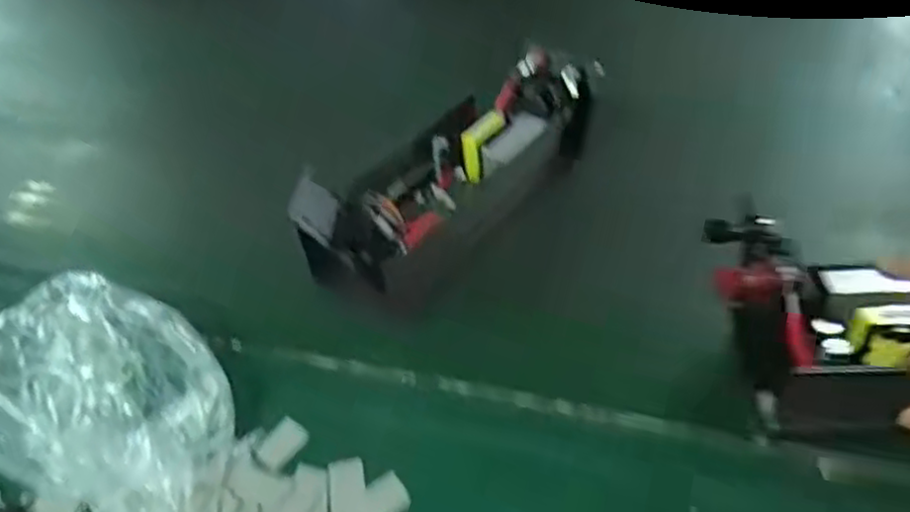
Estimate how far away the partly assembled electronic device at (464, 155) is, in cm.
63.5
